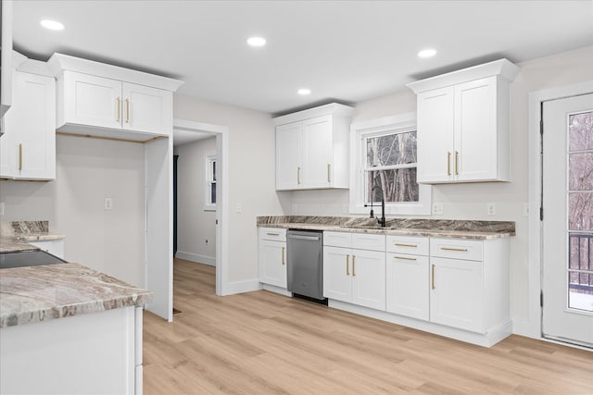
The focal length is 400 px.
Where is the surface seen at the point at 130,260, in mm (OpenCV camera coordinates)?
(-1800, 682, 4285)

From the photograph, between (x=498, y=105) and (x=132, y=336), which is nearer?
(x=132, y=336)

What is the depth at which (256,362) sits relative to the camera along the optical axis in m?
2.88

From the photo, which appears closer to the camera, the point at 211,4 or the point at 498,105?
the point at 211,4

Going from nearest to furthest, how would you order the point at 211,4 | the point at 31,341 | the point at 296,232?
the point at 31,341, the point at 211,4, the point at 296,232

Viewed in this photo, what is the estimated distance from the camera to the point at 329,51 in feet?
10.9

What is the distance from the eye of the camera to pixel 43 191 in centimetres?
368

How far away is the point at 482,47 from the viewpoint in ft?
10.5

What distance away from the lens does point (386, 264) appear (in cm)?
384

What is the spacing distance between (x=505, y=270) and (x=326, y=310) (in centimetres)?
182

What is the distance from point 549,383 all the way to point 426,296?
1140 mm

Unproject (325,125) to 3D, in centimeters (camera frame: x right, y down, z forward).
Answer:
(36, -89, 487)

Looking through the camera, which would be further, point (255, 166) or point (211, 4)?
point (255, 166)

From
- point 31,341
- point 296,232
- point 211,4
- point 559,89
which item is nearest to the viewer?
point 31,341

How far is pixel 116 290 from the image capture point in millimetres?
1197

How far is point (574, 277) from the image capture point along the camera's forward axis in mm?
3213

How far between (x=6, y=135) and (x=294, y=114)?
312cm

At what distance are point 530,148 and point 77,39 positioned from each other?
12.5ft

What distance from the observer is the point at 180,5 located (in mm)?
2564

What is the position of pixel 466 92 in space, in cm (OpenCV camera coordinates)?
(153, -94, 356)

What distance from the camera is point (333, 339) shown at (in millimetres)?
3371

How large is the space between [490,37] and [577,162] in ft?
4.08

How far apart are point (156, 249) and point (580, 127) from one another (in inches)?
159
